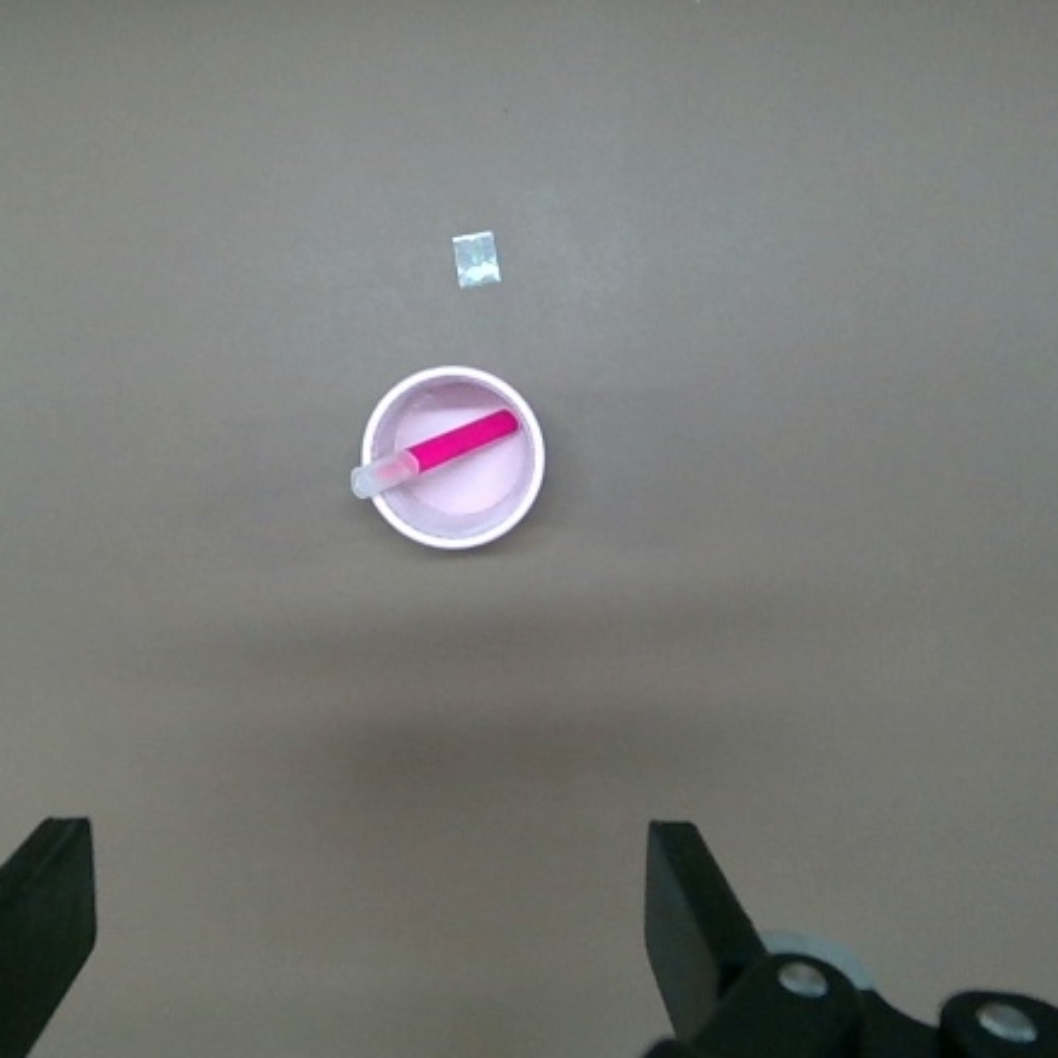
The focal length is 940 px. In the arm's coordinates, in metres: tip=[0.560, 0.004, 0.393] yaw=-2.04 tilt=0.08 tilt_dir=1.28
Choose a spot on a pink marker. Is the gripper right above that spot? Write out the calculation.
Pink marker: at (403, 466)
Spot straight below the gripper: (465, 537)
Gap right in the picture ~ -0.034 m
Gap up in the picture ~ 0.039 m
Picture right, in the arm's axes = (cos(yaw), sin(yaw)) = (cos(-2.04), sin(-2.04)) = (-0.452, -0.892)
Picture up, in the arm's axes = (-sin(yaw), cos(yaw)) = (0.892, -0.452)
Move = gap right * picture right + gap up * picture up = -0.034 * (-0.452, -0.892) + 0.039 * (0.892, -0.452) = (0.050, 0.013) m
Goal = tip + move = (0.560, 0.004) + (0.050, 0.013) = (0.610, 0.017) m
Distance to move = sqrt(0.050**2 + 0.013**2) = 0.052 m
Lined up (within 0.02 m)? 0.052 >= 0.02, so no
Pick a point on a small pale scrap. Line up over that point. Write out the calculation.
Small pale scrap: at (478, 260)
Spot straight below the gripper: (465, 537)
Gap right in the picture ~ 0.007 m
Gap up in the picture ~ 0.153 m
Picture right, in the arm's axes = (cos(yaw), sin(yaw)) = (cos(-2.04), sin(-2.04)) = (-0.452, -0.892)
Picture up, in the arm's axes = (-sin(yaw), cos(yaw)) = (0.892, -0.452)
Move = gap right * picture right + gap up * picture up = 0.007 * (-0.452, -0.892) + 0.153 * (0.892, -0.452) = (0.133, -0.075) m
Goal = tip + move = (0.560, 0.004) + (0.133, -0.075) = (0.693, -0.071) m
Distance to move = sqrt(0.133**2 + (-0.075)**2) = 0.153 m
Lined up to begin with (within 0.02 m)? 0.153 >= 0.02, so no
